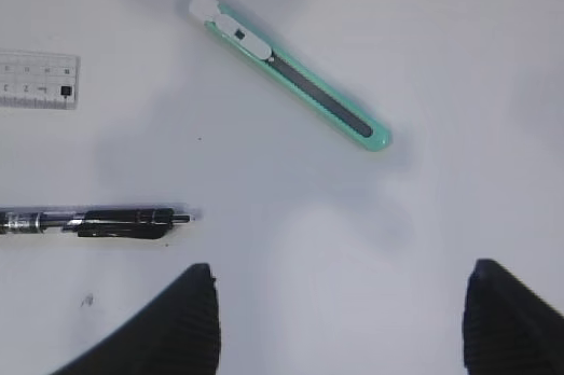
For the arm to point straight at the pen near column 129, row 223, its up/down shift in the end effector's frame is 6.7 cm down.
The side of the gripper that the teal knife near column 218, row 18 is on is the left.
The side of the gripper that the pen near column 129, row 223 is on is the left.
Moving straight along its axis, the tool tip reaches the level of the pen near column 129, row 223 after 14.0 cm.
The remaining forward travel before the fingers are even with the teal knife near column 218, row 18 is 18.9 cm.
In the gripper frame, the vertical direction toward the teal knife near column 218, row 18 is up.
